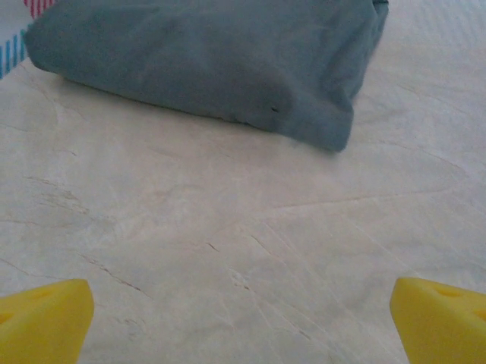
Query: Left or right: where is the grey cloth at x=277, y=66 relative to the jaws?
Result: right
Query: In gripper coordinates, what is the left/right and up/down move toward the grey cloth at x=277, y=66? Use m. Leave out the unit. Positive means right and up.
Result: (0.024, 0.056)
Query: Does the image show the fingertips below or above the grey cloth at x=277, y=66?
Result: below
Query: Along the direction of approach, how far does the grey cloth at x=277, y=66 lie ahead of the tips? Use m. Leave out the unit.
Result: 0.131
